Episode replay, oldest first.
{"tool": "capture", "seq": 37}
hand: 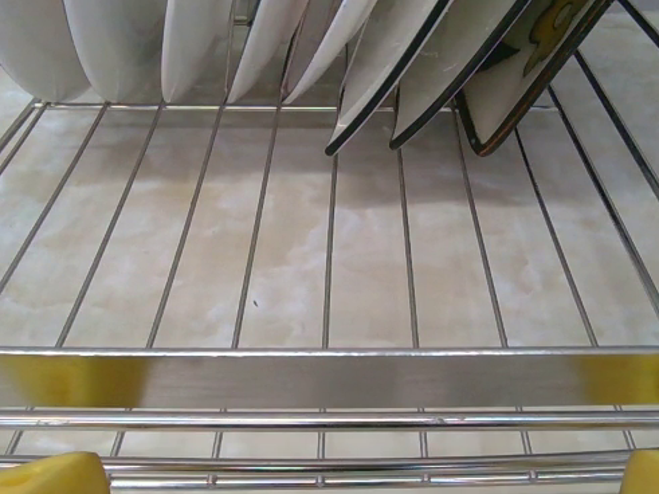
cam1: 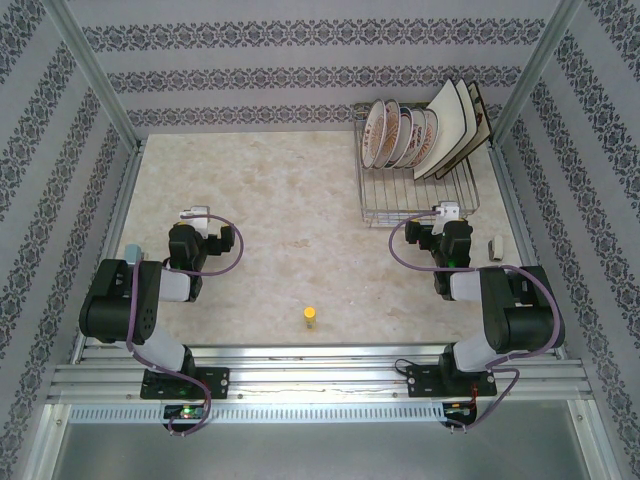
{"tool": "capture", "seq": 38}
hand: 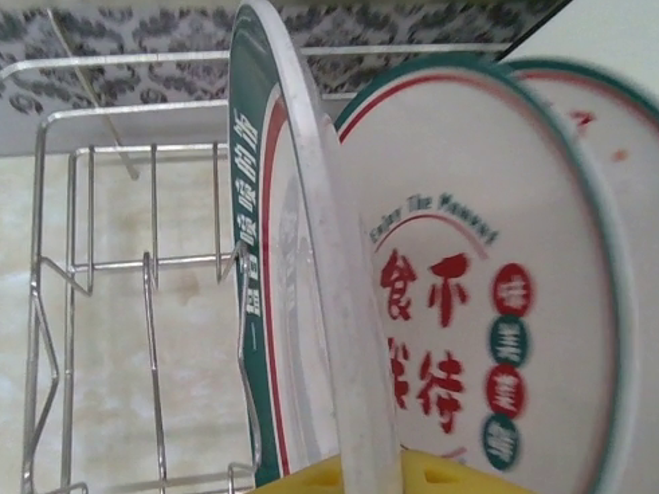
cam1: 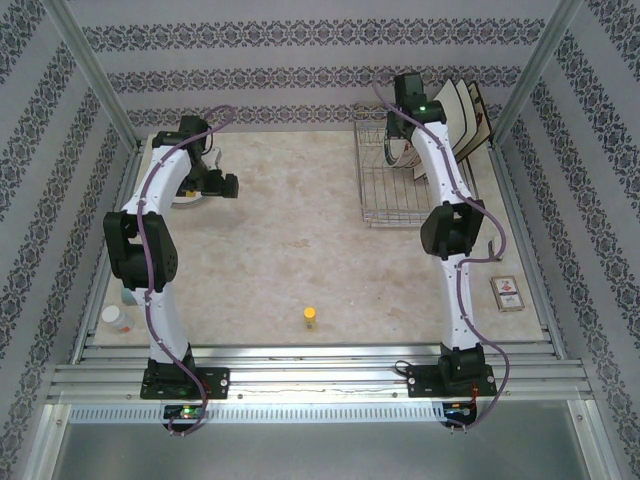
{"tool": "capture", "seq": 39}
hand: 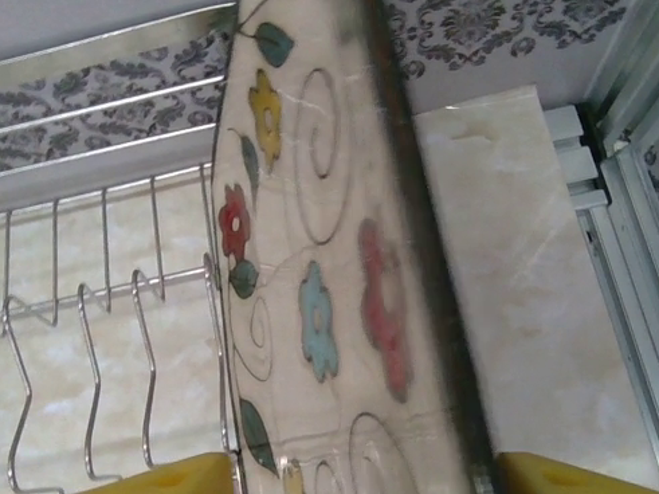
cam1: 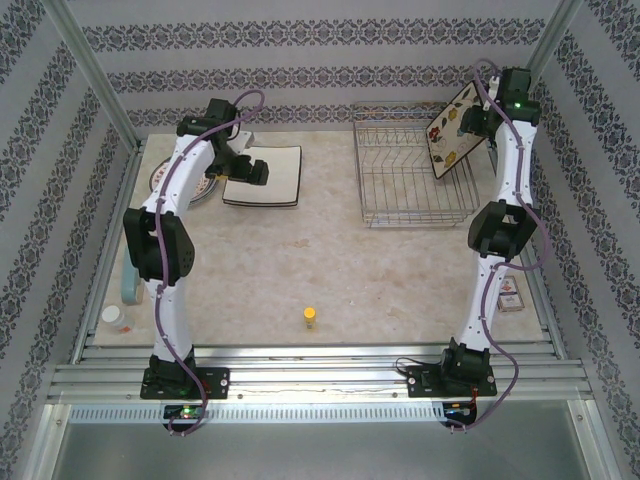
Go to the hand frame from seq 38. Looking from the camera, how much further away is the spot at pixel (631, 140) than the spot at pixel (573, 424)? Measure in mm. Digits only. 23
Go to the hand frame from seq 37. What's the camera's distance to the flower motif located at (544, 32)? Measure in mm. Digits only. 205
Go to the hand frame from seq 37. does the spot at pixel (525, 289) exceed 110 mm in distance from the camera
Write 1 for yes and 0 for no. 1
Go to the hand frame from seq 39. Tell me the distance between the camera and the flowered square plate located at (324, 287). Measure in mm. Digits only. 138
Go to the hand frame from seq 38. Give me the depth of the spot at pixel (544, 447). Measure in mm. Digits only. 133
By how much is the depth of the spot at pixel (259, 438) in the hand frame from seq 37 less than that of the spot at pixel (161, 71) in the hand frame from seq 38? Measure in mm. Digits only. 75
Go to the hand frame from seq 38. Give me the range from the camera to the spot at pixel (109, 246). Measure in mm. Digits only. 287
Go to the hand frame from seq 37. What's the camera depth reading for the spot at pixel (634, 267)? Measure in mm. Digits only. 225
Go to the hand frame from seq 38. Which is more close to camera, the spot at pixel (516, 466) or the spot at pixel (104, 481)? spot at pixel (516, 466)
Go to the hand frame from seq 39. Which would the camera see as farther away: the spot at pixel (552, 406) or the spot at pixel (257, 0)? spot at pixel (552, 406)
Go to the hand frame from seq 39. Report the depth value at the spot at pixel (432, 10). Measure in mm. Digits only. 250
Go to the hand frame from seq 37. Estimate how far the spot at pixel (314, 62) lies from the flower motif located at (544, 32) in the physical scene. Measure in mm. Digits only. 93
